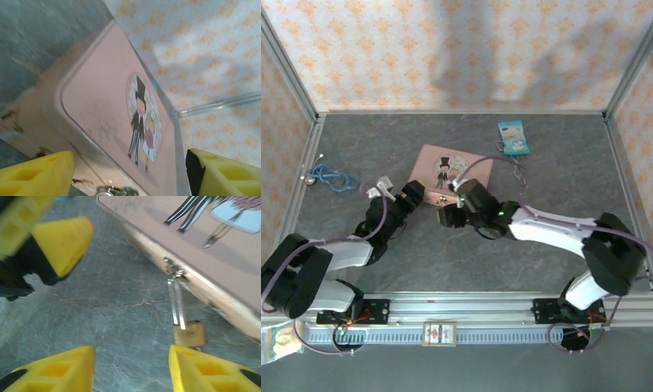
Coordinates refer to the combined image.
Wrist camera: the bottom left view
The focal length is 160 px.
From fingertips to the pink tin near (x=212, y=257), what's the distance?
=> About 82 millimeters.
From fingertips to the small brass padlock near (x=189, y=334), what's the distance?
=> About 91 millimeters.
